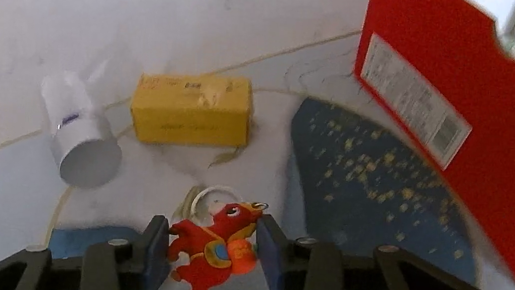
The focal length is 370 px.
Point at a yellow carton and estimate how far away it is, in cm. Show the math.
Pixel: (192, 110)
Opposite edges: (131, 106), (251, 112)
Size in the image = √((251 − 131)² + (112 − 106)²) = 120 px
True size ≈ 7.0 cm
Depth = focal length × true size / size in the image = 370 × 7.0 / 120 = 21.6 cm
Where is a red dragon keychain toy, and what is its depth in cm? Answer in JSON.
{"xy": [220, 251], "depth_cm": 14.1}
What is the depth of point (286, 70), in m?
0.28
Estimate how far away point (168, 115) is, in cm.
21.6
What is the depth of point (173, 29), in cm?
32.6
